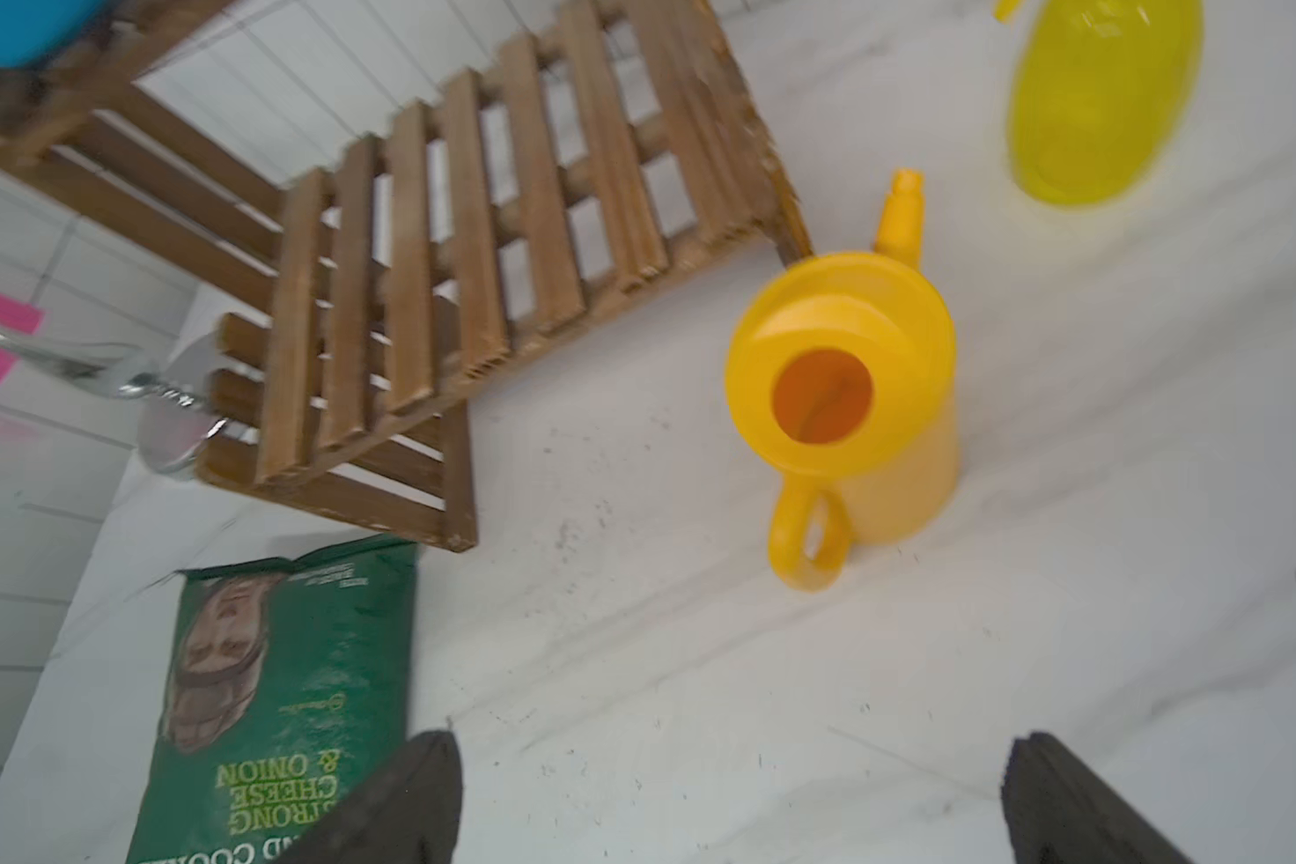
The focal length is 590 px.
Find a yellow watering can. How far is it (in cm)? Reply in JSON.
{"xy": [842, 358], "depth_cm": 24.0}
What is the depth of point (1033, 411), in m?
0.322
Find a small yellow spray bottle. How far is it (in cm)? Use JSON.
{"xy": [1106, 71], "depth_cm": 28.3}
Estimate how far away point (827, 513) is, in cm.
27.2
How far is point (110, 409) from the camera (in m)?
0.657
